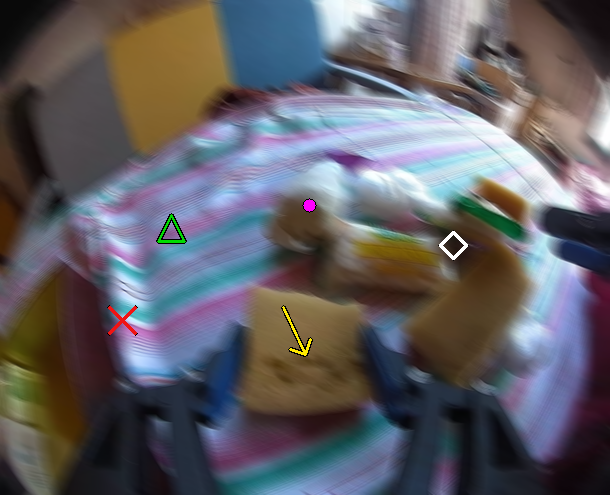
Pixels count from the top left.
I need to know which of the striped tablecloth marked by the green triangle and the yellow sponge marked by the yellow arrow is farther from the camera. the striped tablecloth
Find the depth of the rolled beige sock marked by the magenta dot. 0.146 m
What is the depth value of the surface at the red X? 0.132 m
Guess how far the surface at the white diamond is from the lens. 0.181 m
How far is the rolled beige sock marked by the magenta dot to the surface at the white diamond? 0.139 m
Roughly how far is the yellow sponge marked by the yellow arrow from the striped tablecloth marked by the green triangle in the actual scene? 0.170 m
